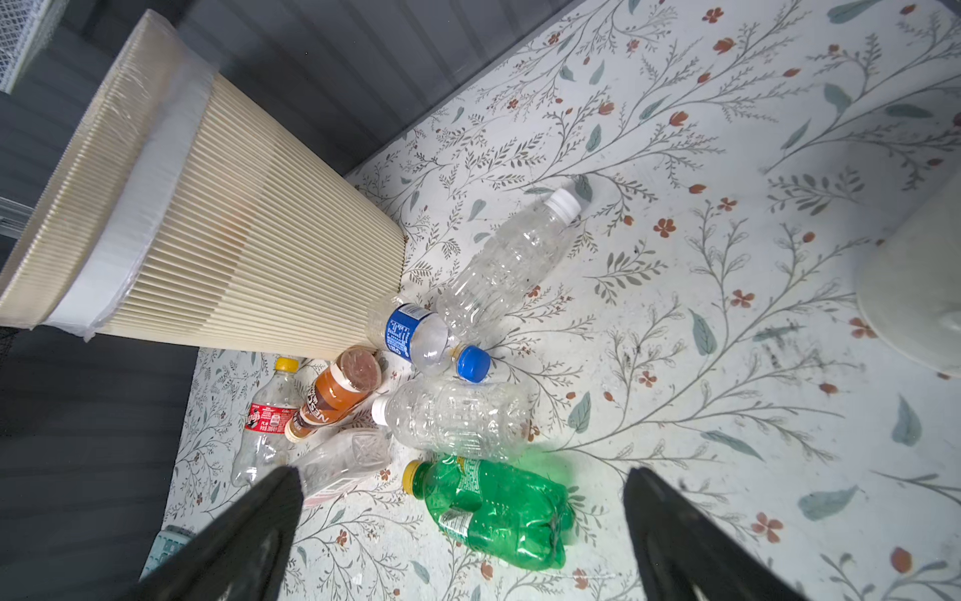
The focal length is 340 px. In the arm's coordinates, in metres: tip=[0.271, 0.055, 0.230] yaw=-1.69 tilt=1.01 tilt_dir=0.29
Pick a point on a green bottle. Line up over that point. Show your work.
Green bottle: pixel (494, 510)
Spot straight below the gripper: (610, 464)
Error right in the picture ≈ -0.083 m
Error up in the picture ≈ -0.029 m
Picture right, in the arm's axes = (cos(yaw), sin(yaw)) = (cos(-1.69), sin(-1.69)) = (-0.119, -0.993)
Picture up, in the arm's axes = (-sin(yaw), cos(yaw)) = (0.993, -0.119)
Move = error right · picture right + error up · picture up = -0.083 · (-0.119, -0.993) + (-0.029) · (0.993, -0.119) = (-0.019, 0.086) m
Goal = tip + move = (0.271, 0.055) + (-0.019, 0.086) = (0.252, 0.141) m
Distance to move = √((-0.019)² + 0.086²) = 0.088 m
Lined up to begin with (within 0.02 m)? 0.088 ≥ 0.02, so no
